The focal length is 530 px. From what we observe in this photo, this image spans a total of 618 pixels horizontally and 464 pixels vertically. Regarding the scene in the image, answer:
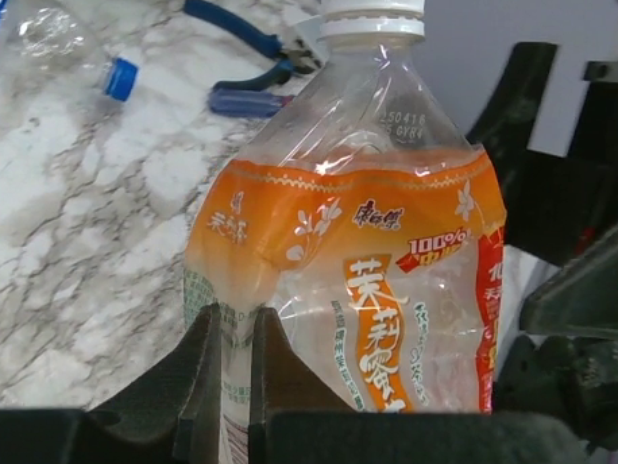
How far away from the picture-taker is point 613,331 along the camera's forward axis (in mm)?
185

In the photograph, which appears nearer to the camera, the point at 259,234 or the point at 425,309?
the point at 259,234

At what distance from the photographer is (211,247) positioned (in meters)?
0.15

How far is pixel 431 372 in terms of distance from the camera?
0.607 ft

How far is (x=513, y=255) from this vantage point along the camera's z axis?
679 mm

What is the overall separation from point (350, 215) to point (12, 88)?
32.9 cm

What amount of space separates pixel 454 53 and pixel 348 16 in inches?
23.01

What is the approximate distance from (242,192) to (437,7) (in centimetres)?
61.6

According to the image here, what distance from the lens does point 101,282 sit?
1.116 ft

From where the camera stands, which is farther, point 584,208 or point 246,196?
point 584,208

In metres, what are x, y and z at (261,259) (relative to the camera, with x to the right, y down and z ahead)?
(-0.013, 0.007, 0.138)

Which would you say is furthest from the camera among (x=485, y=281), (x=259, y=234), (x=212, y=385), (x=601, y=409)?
(x=601, y=409)

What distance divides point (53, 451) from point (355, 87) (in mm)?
142

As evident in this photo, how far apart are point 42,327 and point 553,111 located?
24.00 inches

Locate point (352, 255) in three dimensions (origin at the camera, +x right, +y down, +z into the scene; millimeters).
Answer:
(13, 7, 163)

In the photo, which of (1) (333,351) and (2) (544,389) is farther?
(2) (544,389)

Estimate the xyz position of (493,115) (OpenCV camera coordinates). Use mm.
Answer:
(91, -57, 271)

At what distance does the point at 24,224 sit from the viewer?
327mm

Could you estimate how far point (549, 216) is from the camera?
0.26m

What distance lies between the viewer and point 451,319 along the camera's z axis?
7.39 inches

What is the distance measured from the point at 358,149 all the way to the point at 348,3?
0.132ft

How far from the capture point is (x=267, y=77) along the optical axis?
20.98 inches

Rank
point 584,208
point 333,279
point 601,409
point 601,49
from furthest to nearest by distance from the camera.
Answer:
point 601,49, point 601,409, point 584,208, point 333,279
